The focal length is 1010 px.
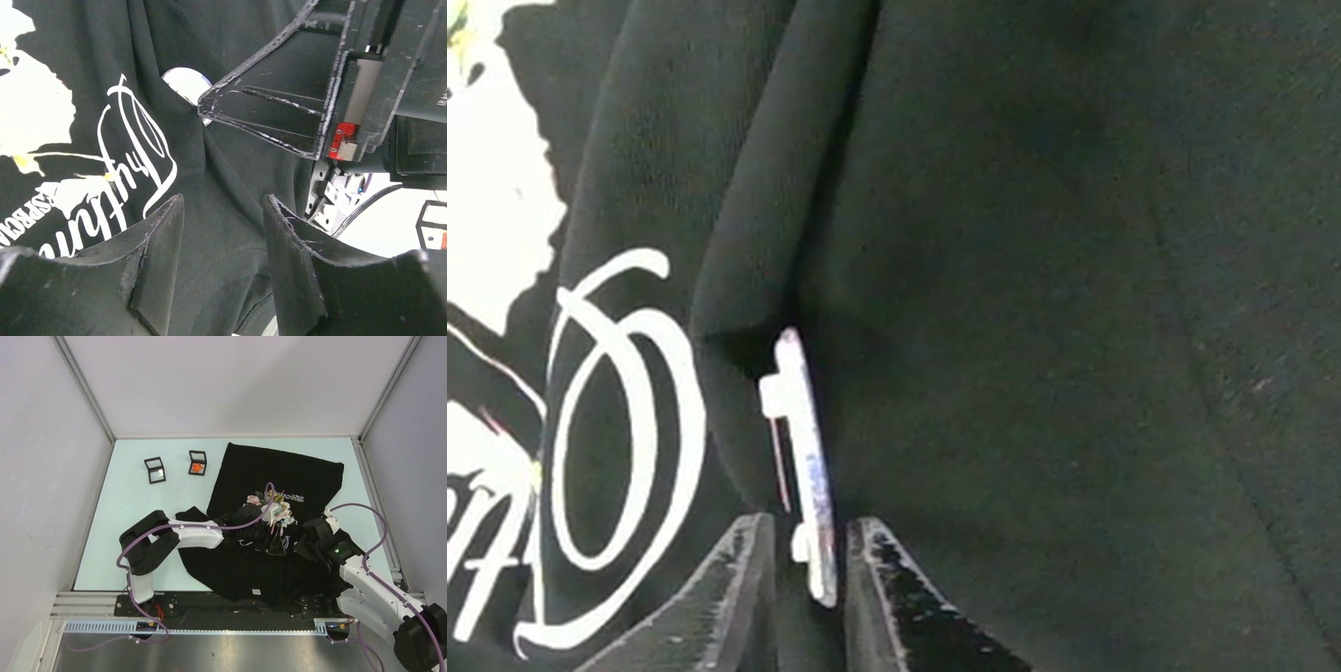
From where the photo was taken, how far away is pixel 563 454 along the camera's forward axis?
0.166 meters

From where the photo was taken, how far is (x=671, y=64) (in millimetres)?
151

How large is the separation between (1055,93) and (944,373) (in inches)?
1.75

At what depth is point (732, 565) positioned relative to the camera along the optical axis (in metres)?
0.117

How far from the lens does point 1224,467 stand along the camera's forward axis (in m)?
0.151

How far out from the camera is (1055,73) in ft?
0.470

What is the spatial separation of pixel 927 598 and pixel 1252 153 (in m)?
0.076

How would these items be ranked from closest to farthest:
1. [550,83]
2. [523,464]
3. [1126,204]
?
[1126,204], [550,83], [523,464]

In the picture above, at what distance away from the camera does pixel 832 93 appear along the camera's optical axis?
146 mm

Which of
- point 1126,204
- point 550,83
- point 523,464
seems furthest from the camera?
point 523,464

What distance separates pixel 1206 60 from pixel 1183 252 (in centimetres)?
2.5

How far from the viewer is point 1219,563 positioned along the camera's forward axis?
0.154m

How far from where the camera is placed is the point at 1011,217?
150 millimetres

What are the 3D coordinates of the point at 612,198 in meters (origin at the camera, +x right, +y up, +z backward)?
(-0.045, 0.022, -0.159)

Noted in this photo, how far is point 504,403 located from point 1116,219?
0.407ft

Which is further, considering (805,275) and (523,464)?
(523,464)

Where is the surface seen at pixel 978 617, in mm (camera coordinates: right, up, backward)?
(14, -48, -168)

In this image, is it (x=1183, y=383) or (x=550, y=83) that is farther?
(x=550, y=83)

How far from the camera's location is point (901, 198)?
153 mm

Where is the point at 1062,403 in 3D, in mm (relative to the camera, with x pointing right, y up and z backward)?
(26, -11, -156)

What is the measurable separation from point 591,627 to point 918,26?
0.377 ft

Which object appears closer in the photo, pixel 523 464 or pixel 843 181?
pixel 843 181

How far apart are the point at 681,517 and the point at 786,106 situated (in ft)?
0.233
